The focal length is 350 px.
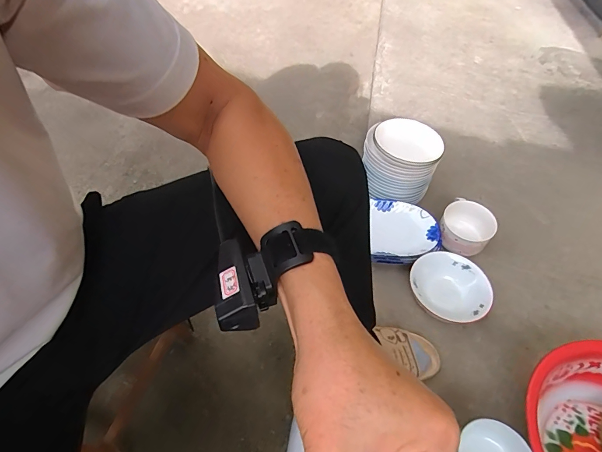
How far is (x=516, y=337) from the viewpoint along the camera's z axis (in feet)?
2.589

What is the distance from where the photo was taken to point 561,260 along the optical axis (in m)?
0.922

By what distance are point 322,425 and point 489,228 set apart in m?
0.857

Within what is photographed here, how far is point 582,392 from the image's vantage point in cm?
70.4

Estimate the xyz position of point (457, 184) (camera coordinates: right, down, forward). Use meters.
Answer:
(0.483, -0.129, 1.078)

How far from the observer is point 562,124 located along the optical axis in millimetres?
1366

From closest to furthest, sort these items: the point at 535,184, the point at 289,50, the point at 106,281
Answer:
the point at 106,281
the point at 535,184
the point at 289,50

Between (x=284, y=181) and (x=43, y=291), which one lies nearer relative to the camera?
(x=284, y=181)

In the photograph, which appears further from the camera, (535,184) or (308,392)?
(535,184)

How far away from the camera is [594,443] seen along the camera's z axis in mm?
649

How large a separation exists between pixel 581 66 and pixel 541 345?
1.536m

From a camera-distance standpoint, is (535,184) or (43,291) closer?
(43,291)

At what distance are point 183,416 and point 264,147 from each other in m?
0.700

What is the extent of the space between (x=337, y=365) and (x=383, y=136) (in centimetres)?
81.1

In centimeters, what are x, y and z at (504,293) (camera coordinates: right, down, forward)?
(50.4, 16.8, 86.7)

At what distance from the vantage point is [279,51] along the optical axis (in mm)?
1847

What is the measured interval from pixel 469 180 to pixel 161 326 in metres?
1.000

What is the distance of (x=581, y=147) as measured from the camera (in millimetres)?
1230

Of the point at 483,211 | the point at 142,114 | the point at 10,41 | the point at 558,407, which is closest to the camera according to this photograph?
the point at 10,41

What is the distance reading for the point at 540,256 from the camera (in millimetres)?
928

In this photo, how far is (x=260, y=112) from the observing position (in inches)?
12.79

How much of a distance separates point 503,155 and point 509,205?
0.265 metres

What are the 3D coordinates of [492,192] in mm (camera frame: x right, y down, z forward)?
(585, -101, 1069)
